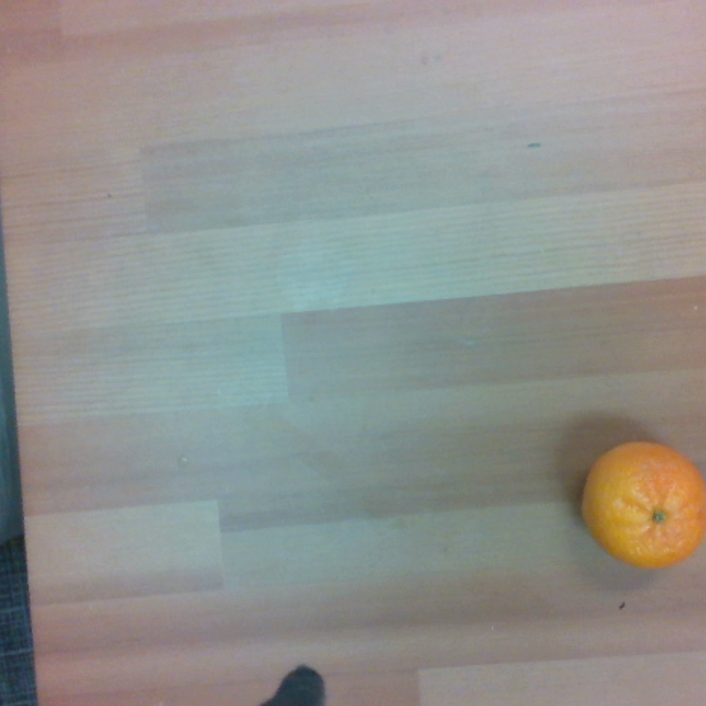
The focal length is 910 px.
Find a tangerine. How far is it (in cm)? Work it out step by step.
Pixel: (646, 504)
Edges: (644, 442), (644, 567)
Size in the image = 567 − 442 = 125 px
True size ≈ 5.0 cm
Depth = focal length × true size ÷ size in the image = 910 × 5.0 ÷ 125 = 36.4 cm
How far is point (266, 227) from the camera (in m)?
0.41
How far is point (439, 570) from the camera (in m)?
0.40
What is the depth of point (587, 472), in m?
0.40
